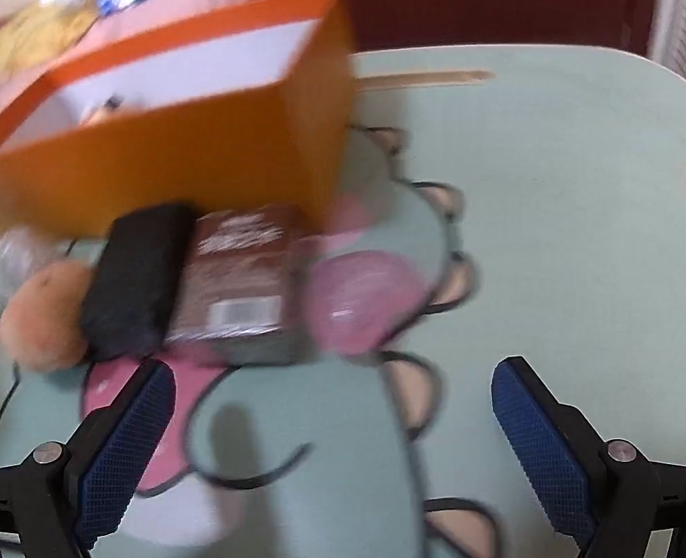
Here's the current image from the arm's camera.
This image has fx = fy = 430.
What's the camera's distance to the surface at 429,4? Tell me briefly. -> I'd say 76.6cm.
Camera-wise, the surface at 383,487 or the surface at 255,275, which is closer? Tell me briefly. -> Looks like the surface at 383,487.
Compute the depth of the surface at 242,39 in camera coordinates. Tell me briefly. -> 22.7cm or so.
Work out whether the surface at 277,147 or the surface at 328,68 is the more distant one. Tell me briefly. -> That would be the surface at 328,68.
Say the depth of the surface at 333,114. Tell me briefly. -> The camera is 18.4cm from the surface at 333,114.
How long would a straight line from the surface at 429,4 to the surface at 242,39 be? Tell me briefly. -> I get 74.0cm.
how far away is the surface at 333,114 from the surface at 383,487
Tell me briefly. -> About 15.4cm.
